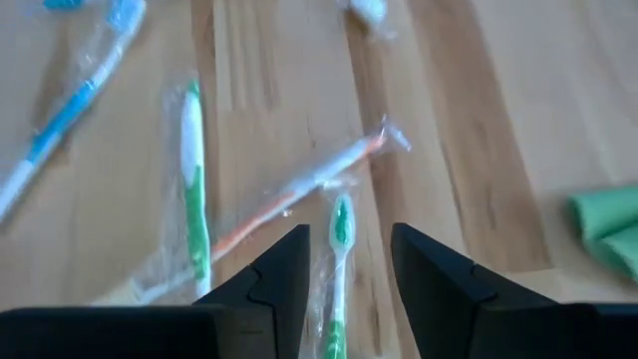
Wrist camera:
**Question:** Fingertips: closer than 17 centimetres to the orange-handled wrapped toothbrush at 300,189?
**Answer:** yes

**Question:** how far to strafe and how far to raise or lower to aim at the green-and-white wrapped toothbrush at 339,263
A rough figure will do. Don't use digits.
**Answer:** zero centimetres left / five centimetres down

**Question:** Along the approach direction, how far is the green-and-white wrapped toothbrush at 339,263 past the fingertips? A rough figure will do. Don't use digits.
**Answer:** five centimetres

